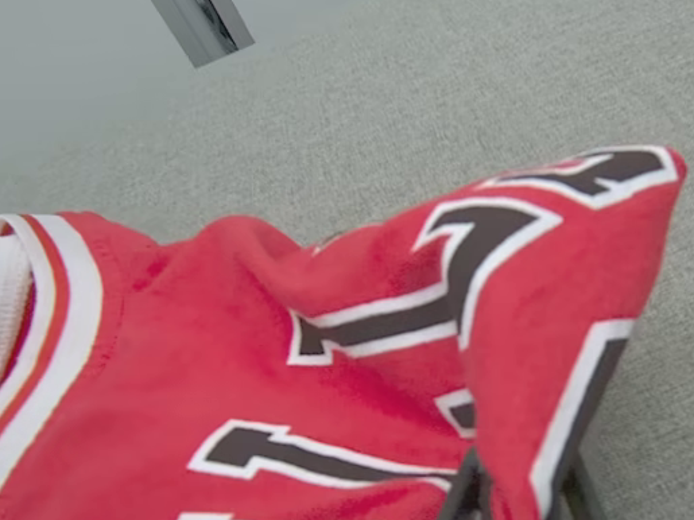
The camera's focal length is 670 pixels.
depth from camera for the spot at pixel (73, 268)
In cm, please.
18.7 cm.
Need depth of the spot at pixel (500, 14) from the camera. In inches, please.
12.4 in.
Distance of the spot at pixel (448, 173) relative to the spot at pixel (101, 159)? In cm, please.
19.9 cm.
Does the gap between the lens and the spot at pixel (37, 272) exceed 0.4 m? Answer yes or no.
No.
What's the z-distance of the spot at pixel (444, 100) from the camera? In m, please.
0.266 m.
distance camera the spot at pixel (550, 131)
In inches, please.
8.6 in.
